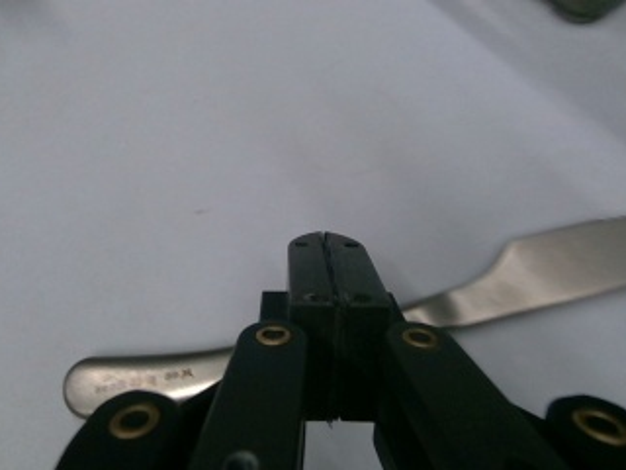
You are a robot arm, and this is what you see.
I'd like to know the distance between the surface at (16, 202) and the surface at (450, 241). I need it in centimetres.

15 centimetres

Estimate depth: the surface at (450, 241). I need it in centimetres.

13 centimetres

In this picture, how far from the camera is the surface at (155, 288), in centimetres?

13 centimetres

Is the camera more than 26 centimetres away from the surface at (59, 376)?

no

